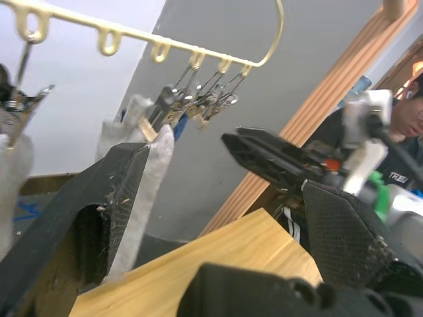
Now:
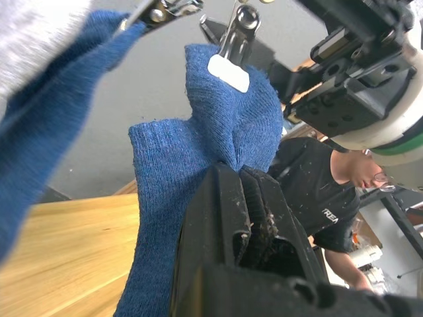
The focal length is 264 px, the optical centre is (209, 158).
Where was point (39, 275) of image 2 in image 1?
hidden
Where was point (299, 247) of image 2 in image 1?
on the gripper
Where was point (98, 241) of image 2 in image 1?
hidden
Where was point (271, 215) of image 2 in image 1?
on the gripper
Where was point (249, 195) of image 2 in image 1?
on the gripper
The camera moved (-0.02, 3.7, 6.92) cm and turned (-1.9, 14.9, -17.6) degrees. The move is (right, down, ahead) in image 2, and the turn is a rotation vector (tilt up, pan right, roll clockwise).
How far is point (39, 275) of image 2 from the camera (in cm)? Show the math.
In image 1: hidden, so can't triangulate
Depth by eye ≈ 31.5 cm
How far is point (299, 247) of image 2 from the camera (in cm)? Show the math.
In image 1: it moves with the camera, so can't triangulate
Depth by eye ≈ 6.2 cm
